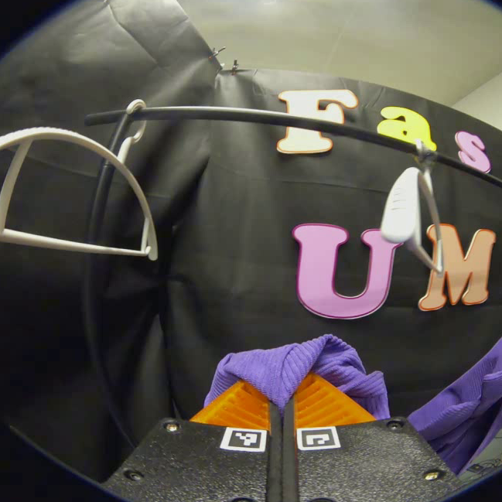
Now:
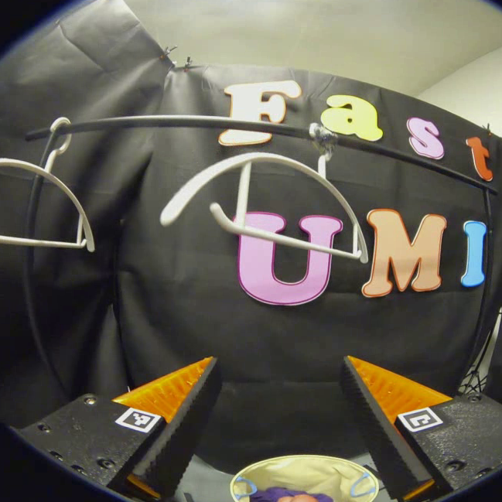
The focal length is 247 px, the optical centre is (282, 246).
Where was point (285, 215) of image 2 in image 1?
[347, 227]
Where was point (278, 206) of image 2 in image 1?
[339, 219]
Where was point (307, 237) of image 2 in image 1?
[369, 251]
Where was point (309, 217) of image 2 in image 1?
[371, 230]
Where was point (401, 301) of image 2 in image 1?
[451, 314]
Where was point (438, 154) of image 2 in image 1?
[486, 168]
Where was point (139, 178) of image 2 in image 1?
[195, 183]
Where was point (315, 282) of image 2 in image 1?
[375, 296]
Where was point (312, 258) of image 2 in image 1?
[373, 272]
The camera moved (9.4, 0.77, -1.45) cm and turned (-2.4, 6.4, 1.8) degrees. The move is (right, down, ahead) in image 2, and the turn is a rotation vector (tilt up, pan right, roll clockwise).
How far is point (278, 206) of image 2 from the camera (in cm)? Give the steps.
Same point in image 1: (339, 219)
Lens distortion: too large to triangulate
Depth by eye: about 67.6 cm
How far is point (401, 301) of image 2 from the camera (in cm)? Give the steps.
Same point in image 1: (451, 314)
Lens distortion: too large to triangulate
Depth by eye: about 69.3 cm
